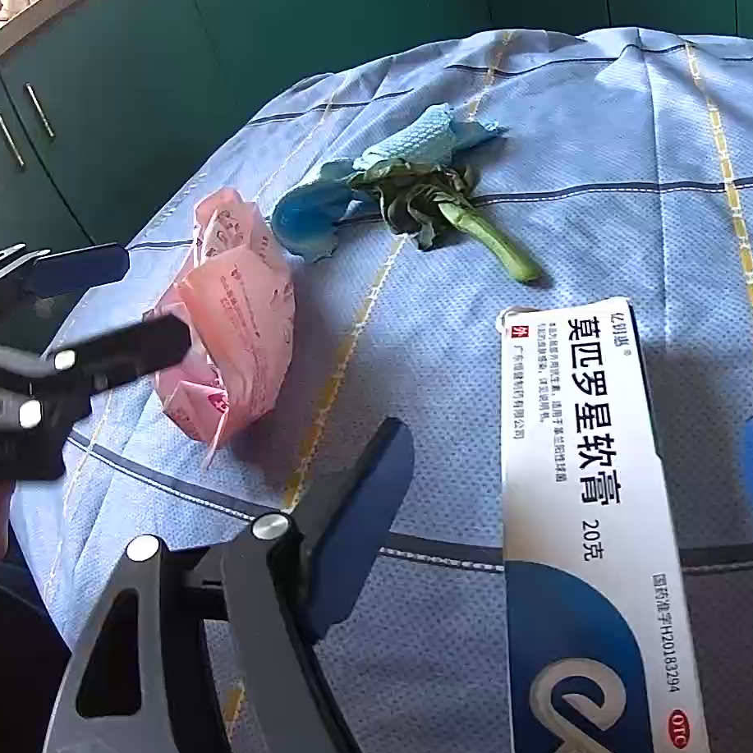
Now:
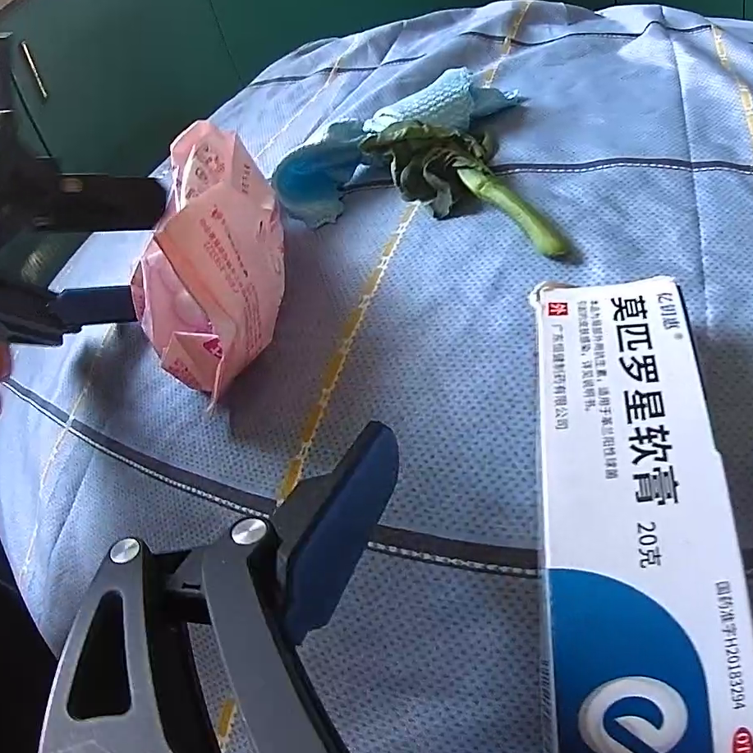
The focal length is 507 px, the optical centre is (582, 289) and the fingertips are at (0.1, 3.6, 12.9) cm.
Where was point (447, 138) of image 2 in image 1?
[429, 174]
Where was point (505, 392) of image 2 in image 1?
[479, 407]
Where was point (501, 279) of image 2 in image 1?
[478, 305]
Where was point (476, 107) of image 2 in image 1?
[458, 141]
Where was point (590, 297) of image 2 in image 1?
[549, 320]
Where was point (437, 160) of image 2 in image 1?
[419, 196]
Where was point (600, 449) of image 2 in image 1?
[551, 455]
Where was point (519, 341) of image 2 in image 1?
[492, 361]
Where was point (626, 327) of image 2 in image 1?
[580, 346]
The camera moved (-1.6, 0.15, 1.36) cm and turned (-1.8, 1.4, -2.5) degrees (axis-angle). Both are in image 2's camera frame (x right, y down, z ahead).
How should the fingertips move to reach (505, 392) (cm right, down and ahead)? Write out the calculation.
In image 1: (479, 407)
Lens distortion: small
Corrected for the turn = (479, 407) rotated by (1.8, -1.4, 2.5) degrees = (462, 386)
Parallax in x = 462 - 505 = -43 px
Pixels from centre = 462 - 582 = -120 px
Depth = (focal length * move right - pixels from centre * move ahead) / parallax = (507 * (-1.6) - (-120) * 1.36) / (-43) = (-811.2 - (-163.2)) / (-43) = -648 / (-43) = 15.1 cm
Right of the camera = (x - centre x) * depth / focal length = (505 - 582) * 15.1 / 507 = -2.3 cm
Down from the camera = (y - centre y) * depth / focal length = (392 - 289) * 15.1 / 507 = 3.1 cm
From the fingertips = (right, down, depth) - fingertips = (-2.3, 3.1, 15.1) - (0.1, 3.6, 12.9) = (-2.4, -0.5, 2.2) cm
If I closed now, would that point be between the fingertips? no
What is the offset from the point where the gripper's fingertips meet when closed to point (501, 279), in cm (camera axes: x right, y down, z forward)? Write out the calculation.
In image 1: (478, 305)
Lens distortion: small
Corrected for the turn = (478, 305) rotated by (1.8, -1.4, 2.5) degrees = (465, 284)
Parallax in x = 465 - 501 = -36 px
Pixels from centre = 465 - 582 = -117 px
Depth = (focal length * move right - pixels from centre * move ahead) / parallax = (507 * (-1.6) - (-117) * 1.36) / (-36) = (-811.2 - (-159.12)) / (-36) = -652.08 / (-36) = 18.1 cm
Right of the camera = (x - centre x) * depth / focal length = (501 - 582) * 18.1 / 507 = -2.9 cm
Down from the camera = (y - centre y) * depth / focal length = (279 - 289) * 18.1 / 507 = -0.4 cm
From the fingertips = (right, down, depth) - fingertips = (-2.9, -0.4, 18.1) - (0.1, 3.6, 12.9) = (-3.0, -4.0, 5.2) cm
If I closed now, would that point be between the fingertips? no
